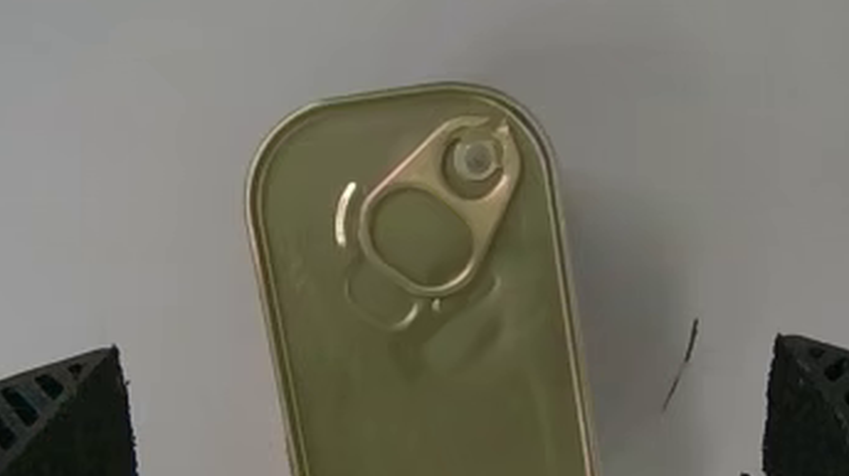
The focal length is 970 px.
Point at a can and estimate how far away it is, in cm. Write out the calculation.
Position in the image: (403, 208)
Edge pixels: (278, 380), (578, 337)
Apparent size = sqrt((578 - 278)**2 + (380 - 337)**2) = 303 px
Physical size ~ 5.7 cm
Depth = focal length * physical size / apparent size = 970 * 5.7 / 303 = 18.2 cm
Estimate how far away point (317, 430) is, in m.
0.185
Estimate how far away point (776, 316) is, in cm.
22.8
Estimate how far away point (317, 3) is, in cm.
22.0
